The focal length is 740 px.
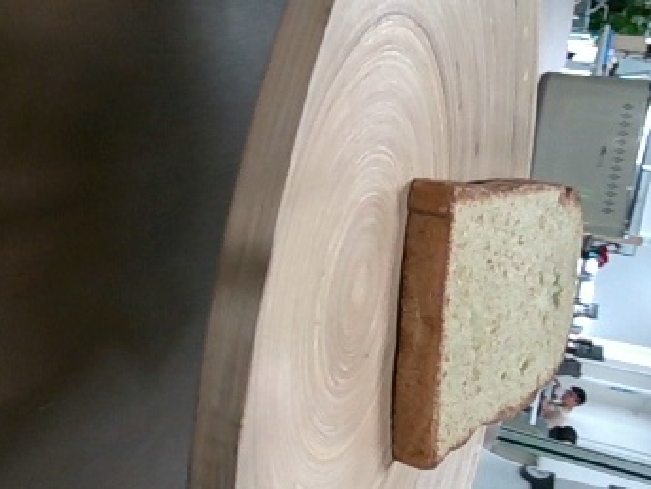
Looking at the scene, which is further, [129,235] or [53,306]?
[129,235]

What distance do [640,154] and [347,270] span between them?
1008 mm

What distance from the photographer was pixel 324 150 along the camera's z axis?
0.201 meters

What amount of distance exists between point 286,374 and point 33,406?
0.220ft

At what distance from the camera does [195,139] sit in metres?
0.235

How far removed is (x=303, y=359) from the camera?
21.0cm

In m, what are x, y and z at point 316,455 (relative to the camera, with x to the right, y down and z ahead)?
(-0.003, 0.066, 0.227)

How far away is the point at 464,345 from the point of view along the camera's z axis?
0.294 metres

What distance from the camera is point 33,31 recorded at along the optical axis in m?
0.161

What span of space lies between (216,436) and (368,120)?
133mm

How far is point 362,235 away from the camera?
240mm

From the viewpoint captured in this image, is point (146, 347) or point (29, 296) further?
point (146, 347)

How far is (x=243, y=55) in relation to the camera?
0.257 metres

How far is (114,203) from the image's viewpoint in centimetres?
19.9

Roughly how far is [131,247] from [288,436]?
71 millimetres

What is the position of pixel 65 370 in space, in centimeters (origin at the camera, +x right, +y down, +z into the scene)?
(-6.9, 3.4, 19.0)

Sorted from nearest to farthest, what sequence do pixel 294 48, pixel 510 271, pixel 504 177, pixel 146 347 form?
pixel 294 48 → pixel 146 347 → pixel 510 271 → pixel 504 177

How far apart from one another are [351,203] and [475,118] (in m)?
0.104

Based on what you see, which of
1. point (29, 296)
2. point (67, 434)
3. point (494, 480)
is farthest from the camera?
point (494, 480)

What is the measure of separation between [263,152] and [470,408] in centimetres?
21.9

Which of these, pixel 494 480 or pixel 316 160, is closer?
pixel 316 160

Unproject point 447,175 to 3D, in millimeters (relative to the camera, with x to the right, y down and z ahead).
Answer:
(48, -27, 296)

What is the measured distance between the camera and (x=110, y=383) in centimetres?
21.1
